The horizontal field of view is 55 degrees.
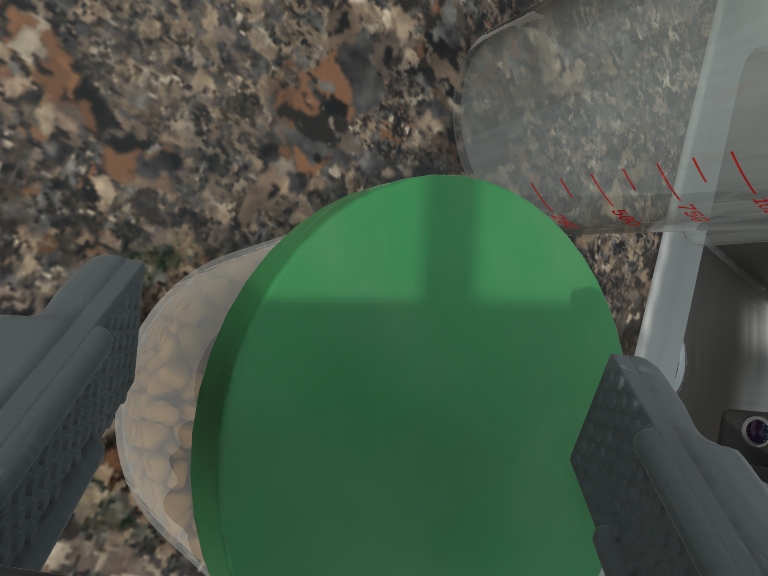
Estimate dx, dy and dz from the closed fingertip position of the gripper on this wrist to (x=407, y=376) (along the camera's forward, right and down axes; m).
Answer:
(0.017, 0.008, 0.004)

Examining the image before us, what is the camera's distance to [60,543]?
22.0 centimetres

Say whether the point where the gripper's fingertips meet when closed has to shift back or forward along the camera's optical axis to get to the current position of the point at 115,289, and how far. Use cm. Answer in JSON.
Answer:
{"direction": "back", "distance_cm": 2.3}

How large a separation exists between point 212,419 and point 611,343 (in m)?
0.12

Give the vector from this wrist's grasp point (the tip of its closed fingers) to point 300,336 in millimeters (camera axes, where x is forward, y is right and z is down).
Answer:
(0, -15, -6)

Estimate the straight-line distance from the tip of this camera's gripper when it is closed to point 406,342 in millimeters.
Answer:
19

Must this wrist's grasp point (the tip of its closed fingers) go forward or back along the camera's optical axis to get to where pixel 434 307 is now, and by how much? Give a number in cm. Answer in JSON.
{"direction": "forward", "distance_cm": 2.2}

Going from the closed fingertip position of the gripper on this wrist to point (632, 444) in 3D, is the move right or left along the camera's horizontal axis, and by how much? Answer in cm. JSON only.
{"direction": "right", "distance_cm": 4.8}

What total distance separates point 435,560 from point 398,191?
0.09 m

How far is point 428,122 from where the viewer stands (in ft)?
1.02

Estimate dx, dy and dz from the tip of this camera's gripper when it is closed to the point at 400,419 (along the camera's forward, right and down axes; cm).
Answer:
(1.5, 0.7, 1.4)

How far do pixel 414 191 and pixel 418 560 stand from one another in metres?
0.09

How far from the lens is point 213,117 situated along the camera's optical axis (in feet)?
0.83

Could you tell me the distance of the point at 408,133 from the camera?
12.03 inches

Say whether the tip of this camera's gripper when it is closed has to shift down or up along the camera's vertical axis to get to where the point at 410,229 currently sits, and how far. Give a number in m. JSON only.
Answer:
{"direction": "up", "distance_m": 0.030}

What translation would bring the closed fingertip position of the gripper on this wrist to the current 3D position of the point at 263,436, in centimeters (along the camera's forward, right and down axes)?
(-0.6, -2.1, 1.4)

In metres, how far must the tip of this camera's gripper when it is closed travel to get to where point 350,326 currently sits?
0.01

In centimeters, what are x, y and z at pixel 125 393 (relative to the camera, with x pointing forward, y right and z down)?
(14.4, -5.1, 2.1)

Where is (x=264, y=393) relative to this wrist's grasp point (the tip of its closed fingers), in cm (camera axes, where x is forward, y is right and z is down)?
(-0.5, -2.1, 0.5)

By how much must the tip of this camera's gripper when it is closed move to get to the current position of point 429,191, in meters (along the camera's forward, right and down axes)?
(0.023, 0.014, -0.039)
